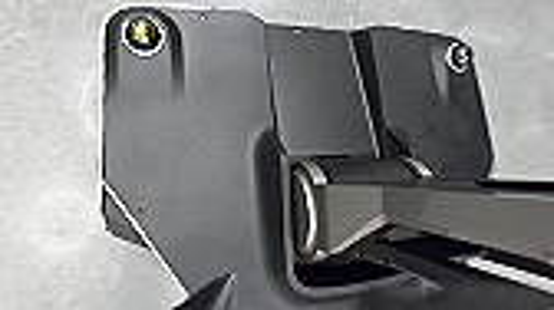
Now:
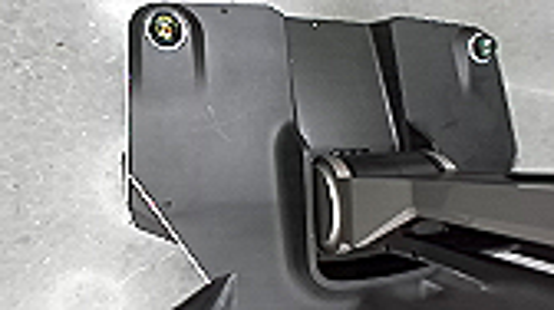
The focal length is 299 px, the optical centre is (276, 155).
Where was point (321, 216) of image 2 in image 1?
[298, 222]
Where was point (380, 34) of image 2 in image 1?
[361, 41]
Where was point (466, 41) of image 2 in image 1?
[443, 51]
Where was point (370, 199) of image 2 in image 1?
[345, 206]
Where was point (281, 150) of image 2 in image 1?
[260, 156]
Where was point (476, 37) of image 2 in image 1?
[453, 47]
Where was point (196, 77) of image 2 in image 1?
[173, 83]
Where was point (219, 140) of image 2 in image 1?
[196, 146]
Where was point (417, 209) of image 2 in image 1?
[387, 216]
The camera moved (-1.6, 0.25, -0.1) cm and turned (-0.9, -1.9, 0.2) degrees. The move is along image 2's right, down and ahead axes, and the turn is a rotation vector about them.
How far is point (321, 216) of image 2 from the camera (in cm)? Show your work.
Same point in image 1: (298, 222)
Lens distortion: small
Without the rotation = (298, 222) rotated by (0.9, 1.9, -0.2) degrees = (308, 217)
Parallax in x = 308 - 321 = -13 px
Pixels from centre = 308 - 276 = 32 px
Depth = (focal length * move right - pixels from centre * move ahead) / parallax = (299 * (-1.6) - 32 * (-0.1)) / (-13) = (-478.4 - (-3.2)) / (-13) = -475.2 / (-13) = 36.6 cm
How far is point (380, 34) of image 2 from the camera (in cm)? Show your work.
Same point in image 1: (361, 41)
Lens distortion: small
Without the rotation = (361, 41) rotated by (0.9, 1.9, -0.2) degrees = (372, 34)
Parallax in x = 372 - 380 = -8 px, too small to triangulate
Estimated depth ~ 54.7 cm
